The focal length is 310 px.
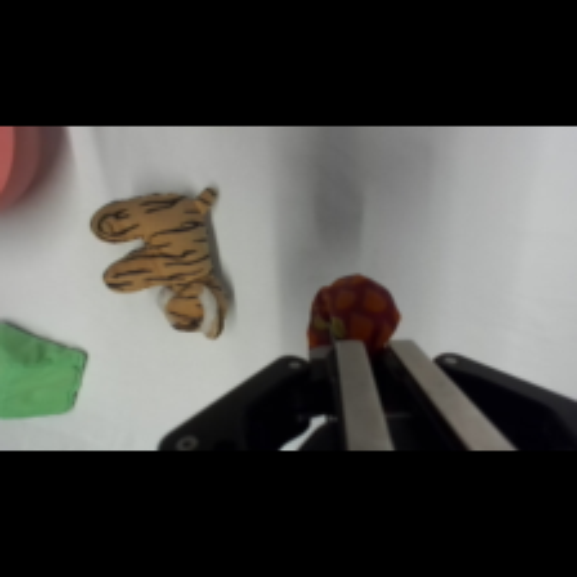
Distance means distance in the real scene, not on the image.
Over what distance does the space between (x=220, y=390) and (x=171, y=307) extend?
121 millimetres

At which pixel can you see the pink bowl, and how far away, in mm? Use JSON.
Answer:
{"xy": [24, 166], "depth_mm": 241}

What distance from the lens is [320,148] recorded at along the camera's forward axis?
27.6 cm

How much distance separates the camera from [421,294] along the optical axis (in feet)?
1.023

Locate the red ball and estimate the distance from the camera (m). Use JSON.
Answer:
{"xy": [354, 312], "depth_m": 0.130}

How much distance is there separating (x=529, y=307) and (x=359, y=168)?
223 millimetres

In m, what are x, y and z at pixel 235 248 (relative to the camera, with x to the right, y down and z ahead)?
(-0.052, -0.042, 0.301)

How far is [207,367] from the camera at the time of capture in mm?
335

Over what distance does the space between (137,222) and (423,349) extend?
0.963ft

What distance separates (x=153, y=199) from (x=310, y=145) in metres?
0.141

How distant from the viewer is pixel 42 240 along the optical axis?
30.0 cm

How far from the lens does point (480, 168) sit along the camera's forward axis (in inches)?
11.02

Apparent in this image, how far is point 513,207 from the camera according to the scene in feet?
0.948

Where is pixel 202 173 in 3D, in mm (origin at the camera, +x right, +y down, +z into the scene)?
(-79, -108, 283)

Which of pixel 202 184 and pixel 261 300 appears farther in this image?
pixel 261 300

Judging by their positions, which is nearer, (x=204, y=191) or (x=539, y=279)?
(x=204, y=191)

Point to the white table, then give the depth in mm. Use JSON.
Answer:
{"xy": [490, 233], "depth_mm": 295}

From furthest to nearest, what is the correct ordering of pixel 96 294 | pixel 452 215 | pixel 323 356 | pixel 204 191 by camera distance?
pixel 96 294, pixel 452 215, pixel 204 191, pixel 323 356

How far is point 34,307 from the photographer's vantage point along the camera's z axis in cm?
31.9

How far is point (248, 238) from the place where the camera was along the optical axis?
11.73 inches
